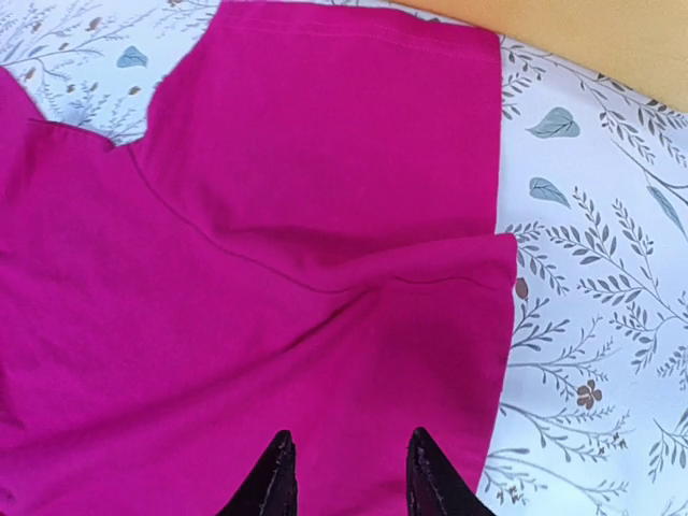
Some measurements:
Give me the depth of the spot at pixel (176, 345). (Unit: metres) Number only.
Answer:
0.152
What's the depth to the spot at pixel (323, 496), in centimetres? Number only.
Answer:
13.3
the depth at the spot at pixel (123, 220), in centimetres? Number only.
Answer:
16.5
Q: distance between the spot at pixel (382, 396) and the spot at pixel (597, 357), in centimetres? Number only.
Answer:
10.3
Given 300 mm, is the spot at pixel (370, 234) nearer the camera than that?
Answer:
yep
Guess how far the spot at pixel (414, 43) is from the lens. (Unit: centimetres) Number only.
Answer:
16.8
